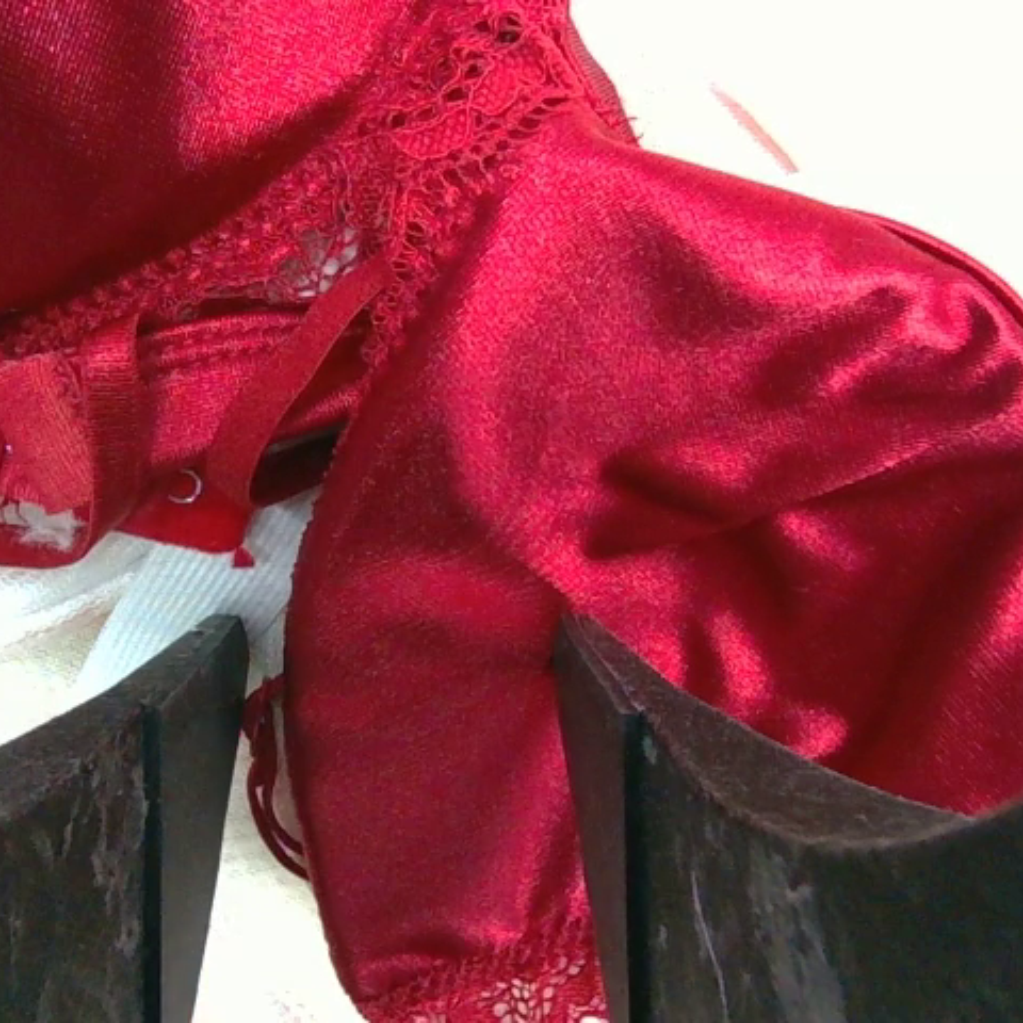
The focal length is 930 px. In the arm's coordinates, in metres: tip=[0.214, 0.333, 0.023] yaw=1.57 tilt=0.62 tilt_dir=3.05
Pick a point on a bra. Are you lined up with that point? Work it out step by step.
Bra: pixel (13, 278)
Spot straight below the gripper: (395, 631)
Offset right in the picture ≈ -0.045 m
Offset up in the picture ≈ 0.056 m
Picture right, in the arm's axes = (cos(yaw), sin(yaw)) = (cos(1.57), sin(1.57)) = (0.001, 1.000)
Picture up, in the arm's axes = (-sin(yaw), cos(yaw)) = (-1.000, 0.001)
Move = offset right * picture right + offset up * picture up = -0.045 * (0.001, 1.000) + 0.056 * (-1.000, 0.001) = (-0.056, -0.045) m
Target = tip + move = (0.214, 0.333) + (-0.056, -0.045) = (0.158, 0.288) m
Distance to move = sqrt((-0.056)^2 + (-0.045)^2) = 0.072 m
Lined up (within 0.02 m)? 0.072 >= 0.02, so no
